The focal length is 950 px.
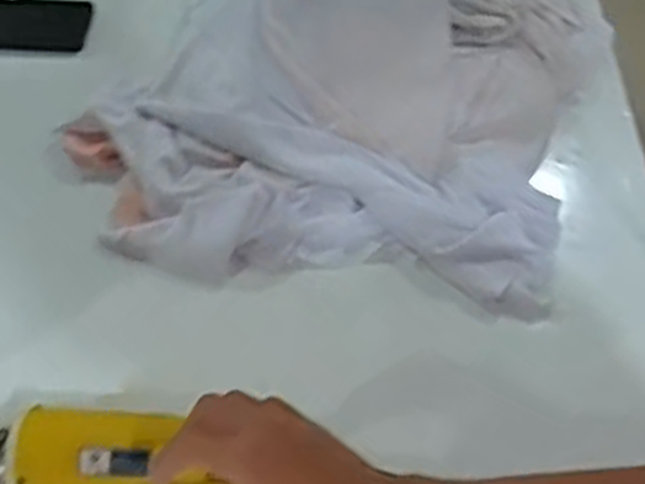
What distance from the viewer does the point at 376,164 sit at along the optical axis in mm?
840

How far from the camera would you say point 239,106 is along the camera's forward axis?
0.890m

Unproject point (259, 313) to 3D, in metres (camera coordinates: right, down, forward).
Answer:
(-0.051, 0.057, 0.762)

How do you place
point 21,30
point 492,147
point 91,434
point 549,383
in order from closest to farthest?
point 91,434 < point 549,383 < point 492,147 < point 21,30

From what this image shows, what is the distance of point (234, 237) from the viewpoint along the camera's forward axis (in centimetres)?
80.5

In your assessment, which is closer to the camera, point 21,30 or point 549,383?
point 549,383

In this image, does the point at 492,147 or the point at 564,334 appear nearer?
the point at 564,334

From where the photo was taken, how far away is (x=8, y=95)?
94.3cm

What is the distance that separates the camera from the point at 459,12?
930 mm

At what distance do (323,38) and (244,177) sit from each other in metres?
0.160

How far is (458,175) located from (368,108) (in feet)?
0.333

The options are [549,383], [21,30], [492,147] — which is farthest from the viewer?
[21,30]

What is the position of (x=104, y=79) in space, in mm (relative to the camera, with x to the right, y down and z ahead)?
(-219, -163, 943)

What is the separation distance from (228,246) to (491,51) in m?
0.335

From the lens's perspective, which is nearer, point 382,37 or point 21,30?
point 382,37

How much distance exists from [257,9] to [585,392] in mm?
468

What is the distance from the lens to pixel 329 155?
33.54 inches

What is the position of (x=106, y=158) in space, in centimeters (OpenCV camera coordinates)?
(-20.0, -7.8, 87.3)

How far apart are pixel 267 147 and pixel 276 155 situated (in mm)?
13

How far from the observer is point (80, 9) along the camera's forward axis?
1.032 metres

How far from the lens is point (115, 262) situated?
32.34 inches

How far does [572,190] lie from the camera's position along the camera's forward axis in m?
0.849

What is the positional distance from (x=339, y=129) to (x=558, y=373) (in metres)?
0.291
